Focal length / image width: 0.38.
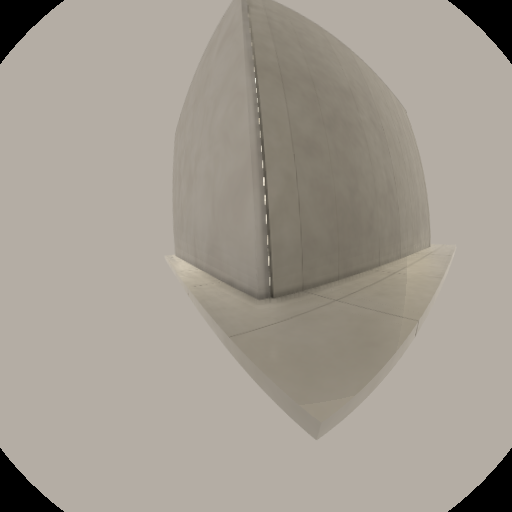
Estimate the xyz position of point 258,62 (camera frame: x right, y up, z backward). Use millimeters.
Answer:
(12, 958, -610)

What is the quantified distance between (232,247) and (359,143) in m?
1.074

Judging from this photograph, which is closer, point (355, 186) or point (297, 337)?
point (297, 337)

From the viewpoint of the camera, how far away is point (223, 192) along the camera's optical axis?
3.012 ft

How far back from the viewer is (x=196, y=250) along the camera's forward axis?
1.600 metres

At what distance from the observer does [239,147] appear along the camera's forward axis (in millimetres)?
723

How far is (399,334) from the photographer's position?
331 mm

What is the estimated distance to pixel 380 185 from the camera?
114.0 cm

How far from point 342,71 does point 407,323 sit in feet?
6.173

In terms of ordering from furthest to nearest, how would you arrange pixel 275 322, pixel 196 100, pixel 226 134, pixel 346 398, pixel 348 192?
pixel 196 100 → pixel 348 192 → pixel 226 134 → pixel 275 322 → pixel 346 398

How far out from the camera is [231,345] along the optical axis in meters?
0.422

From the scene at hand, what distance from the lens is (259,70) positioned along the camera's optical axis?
617mm

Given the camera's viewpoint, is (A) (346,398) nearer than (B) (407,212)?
Yes

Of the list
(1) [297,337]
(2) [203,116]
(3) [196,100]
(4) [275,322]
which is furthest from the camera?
(3) [196,100]

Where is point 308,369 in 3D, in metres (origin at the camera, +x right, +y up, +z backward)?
(0.092, -0.198, -0.288)

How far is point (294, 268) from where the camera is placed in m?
0.749

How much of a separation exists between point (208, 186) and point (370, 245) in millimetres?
1087

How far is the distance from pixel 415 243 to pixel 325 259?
173.6 centimetres

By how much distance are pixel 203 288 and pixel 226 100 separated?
1025mm

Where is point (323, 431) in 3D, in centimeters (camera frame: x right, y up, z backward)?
(9.4, -24.3, -17.7)

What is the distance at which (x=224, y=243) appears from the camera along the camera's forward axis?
0.963 metres

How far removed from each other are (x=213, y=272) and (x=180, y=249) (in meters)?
1.666

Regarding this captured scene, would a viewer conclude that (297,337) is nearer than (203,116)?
Yes
